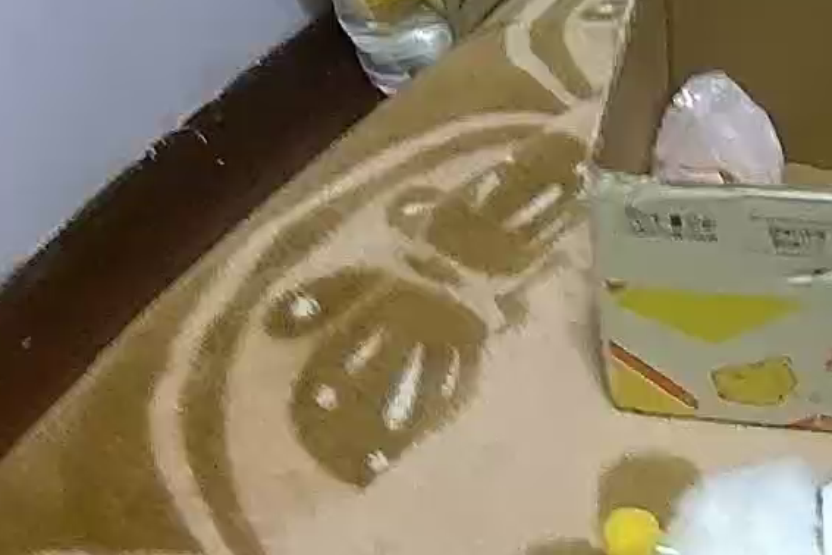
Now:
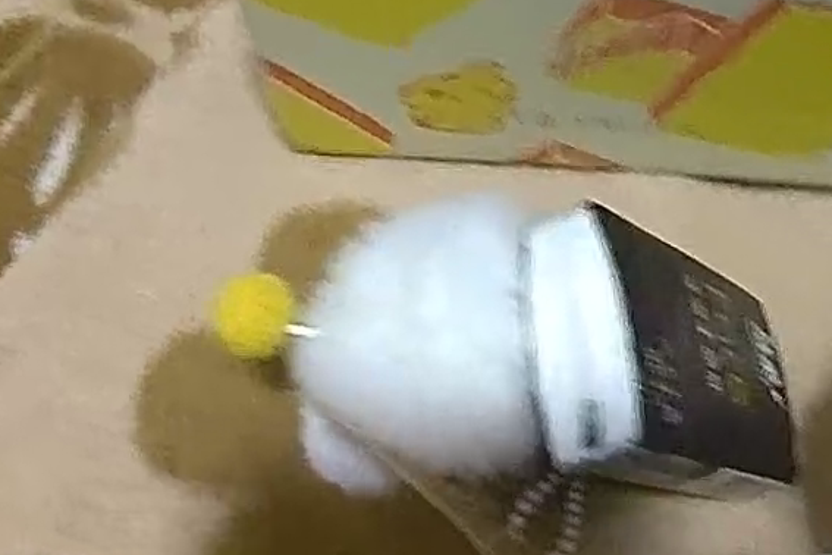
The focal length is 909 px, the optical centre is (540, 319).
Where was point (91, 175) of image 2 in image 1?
[446, 412]
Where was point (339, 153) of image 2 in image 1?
[652, 412]
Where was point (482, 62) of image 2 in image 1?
[777, 357]
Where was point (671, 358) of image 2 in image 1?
out of view
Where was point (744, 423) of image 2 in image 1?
out of view
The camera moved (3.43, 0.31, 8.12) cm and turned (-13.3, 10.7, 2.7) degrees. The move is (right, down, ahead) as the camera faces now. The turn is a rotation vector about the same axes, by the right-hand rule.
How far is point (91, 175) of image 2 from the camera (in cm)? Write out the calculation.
In image 1: (446, 412)
Lens distortion: too large to triangulate
Depth ~ 23.9 cm
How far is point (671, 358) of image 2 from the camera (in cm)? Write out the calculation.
In image 1: out of view, so can't triangulate
Depth ~ 15.4 cm
